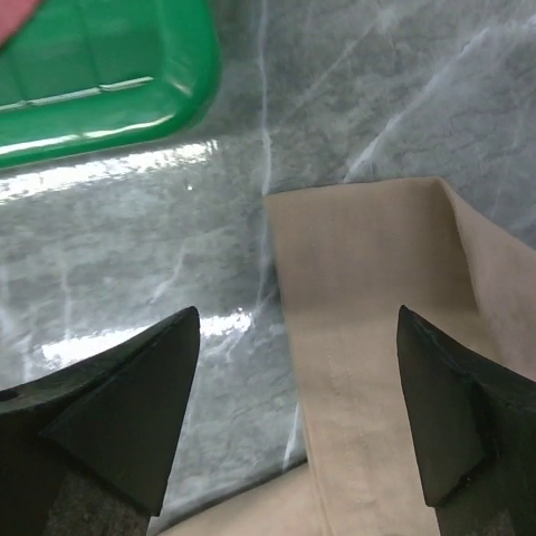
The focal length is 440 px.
Query: If I flick the green tray at (95, 75) sideways toward whichever left-or-right border of the image is farthest, does it go right or left?
Result: right
Query: To protect a centred gripper from the green tray at (95, 75), on which side should a bumper pad go, left or right?
Result: left
